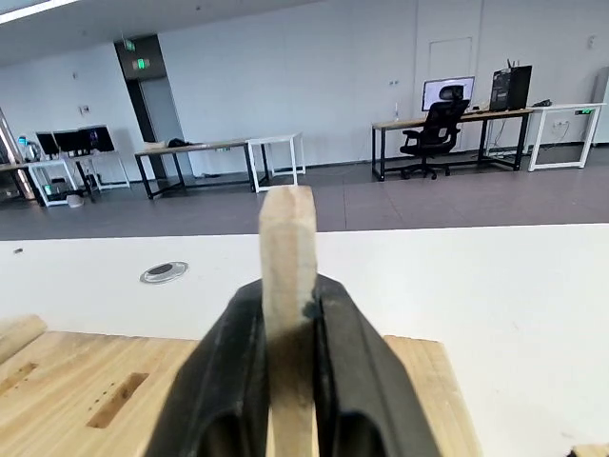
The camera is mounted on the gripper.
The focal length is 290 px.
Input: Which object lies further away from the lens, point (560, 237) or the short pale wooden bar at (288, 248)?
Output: point (560, 237)
